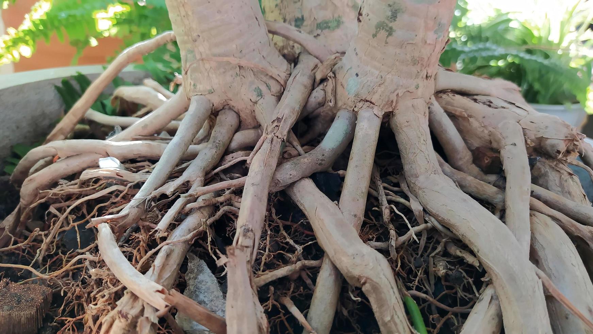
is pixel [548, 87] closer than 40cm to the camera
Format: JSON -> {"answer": false}
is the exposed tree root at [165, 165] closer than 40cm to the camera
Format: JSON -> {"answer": true}
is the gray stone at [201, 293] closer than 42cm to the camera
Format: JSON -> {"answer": true}
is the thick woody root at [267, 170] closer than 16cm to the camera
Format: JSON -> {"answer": false}
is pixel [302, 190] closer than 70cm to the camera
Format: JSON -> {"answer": true}
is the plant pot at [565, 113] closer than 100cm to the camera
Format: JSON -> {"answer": true}
